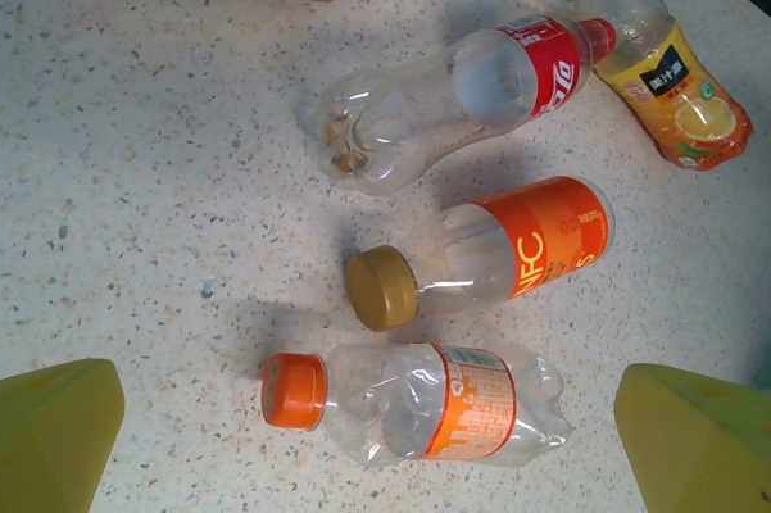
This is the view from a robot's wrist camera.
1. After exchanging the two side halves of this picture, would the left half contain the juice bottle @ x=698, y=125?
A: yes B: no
A
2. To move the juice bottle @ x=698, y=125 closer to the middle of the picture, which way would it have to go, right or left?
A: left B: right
A
